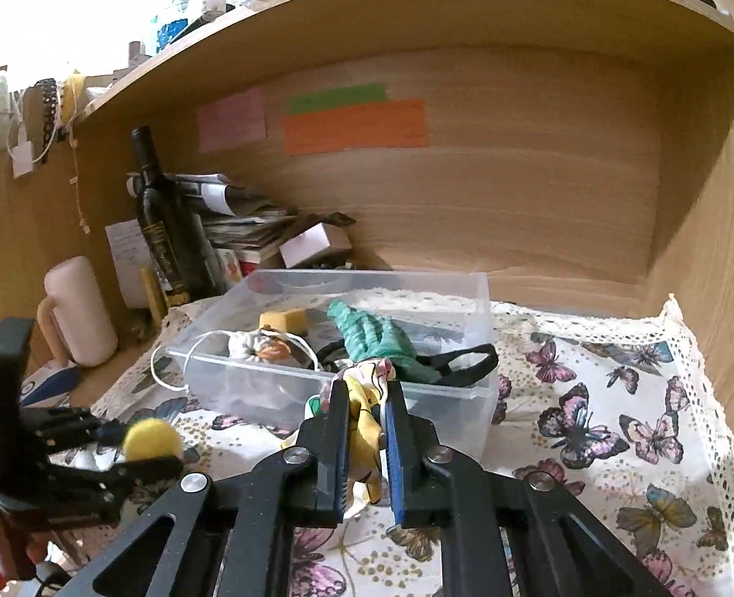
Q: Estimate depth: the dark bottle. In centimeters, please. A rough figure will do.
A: 34
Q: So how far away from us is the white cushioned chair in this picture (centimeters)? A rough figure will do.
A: No white cushioned chair in this image.
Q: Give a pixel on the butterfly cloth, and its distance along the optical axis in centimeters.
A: [611, 439], 19 cm
